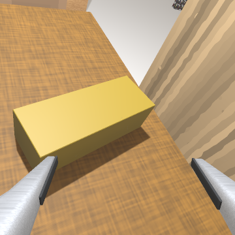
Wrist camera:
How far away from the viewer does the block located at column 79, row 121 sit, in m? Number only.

0.197

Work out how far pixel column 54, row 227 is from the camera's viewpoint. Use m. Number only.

0.174

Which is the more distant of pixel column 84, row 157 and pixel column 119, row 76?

pixel column 119, row 76

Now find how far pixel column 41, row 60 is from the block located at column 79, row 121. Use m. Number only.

0.157

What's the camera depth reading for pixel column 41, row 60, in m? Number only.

0.301

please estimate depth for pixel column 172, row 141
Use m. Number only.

0.286

